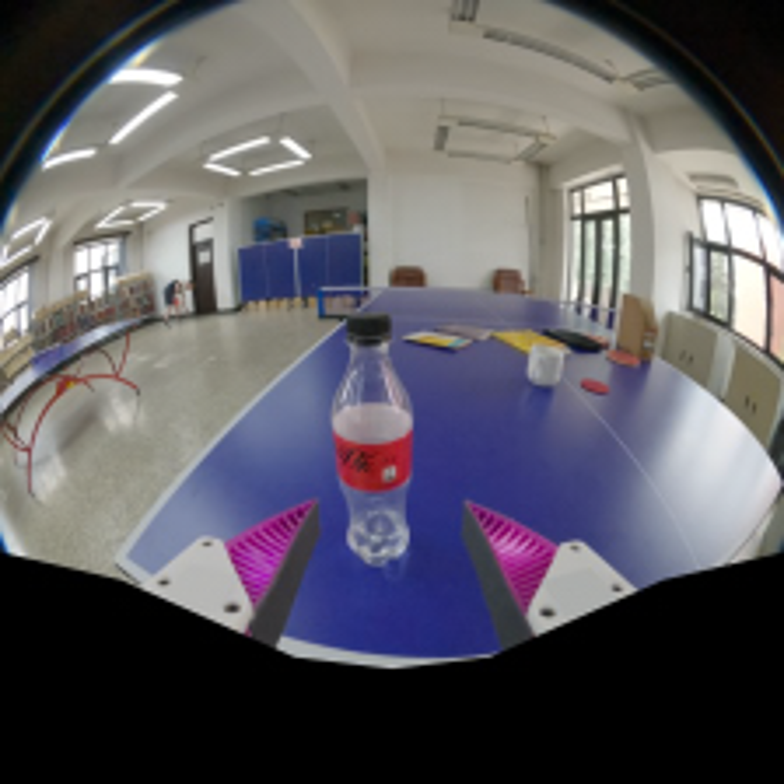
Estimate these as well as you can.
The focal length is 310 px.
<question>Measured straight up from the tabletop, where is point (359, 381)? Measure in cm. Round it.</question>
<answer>Its height is 20 cm.</answer>
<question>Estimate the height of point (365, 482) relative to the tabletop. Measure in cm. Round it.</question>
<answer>Its height is 13 cm.</answer>
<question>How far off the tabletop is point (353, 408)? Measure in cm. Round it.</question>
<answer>Its height is 18 cm.</answer>
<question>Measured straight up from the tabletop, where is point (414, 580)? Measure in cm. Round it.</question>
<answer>Its height is 0 cm.</answer>
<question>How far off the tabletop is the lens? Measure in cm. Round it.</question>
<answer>The camera is at 28 cm.</answer>
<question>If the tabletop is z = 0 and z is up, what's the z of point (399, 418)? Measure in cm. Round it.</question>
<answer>It's 18 cm up.</answer>
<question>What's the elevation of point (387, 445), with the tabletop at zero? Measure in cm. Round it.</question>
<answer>Its height is 16 cm.</answer>
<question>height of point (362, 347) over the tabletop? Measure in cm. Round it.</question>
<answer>Its height is 23 cm.</answer>
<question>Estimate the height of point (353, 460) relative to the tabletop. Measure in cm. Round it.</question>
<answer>It's 15 cm up.</answer>
